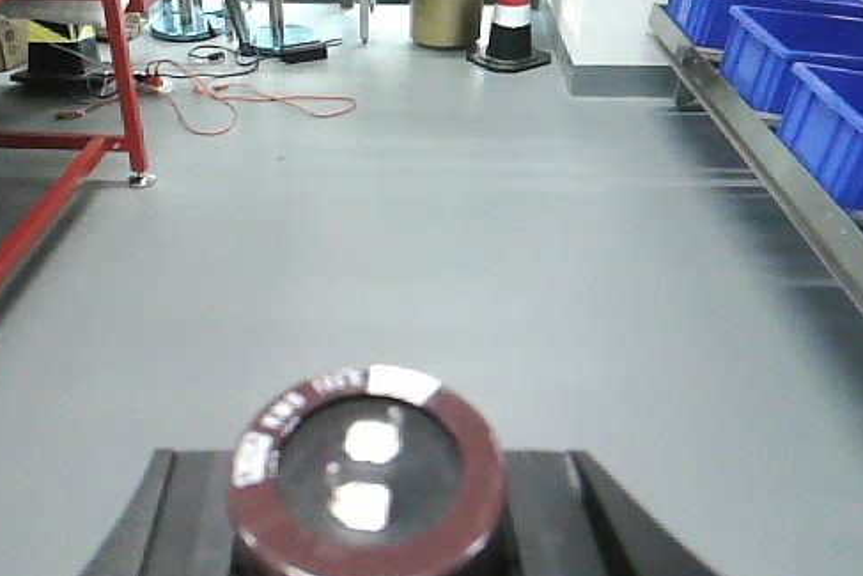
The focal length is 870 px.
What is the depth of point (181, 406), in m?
1.730
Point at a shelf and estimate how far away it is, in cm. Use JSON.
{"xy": [796, 172], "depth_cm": 174.9}
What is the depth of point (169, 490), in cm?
10.7
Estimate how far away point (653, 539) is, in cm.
9.6
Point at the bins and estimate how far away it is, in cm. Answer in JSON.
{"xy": [849, 112], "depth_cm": 159.2}
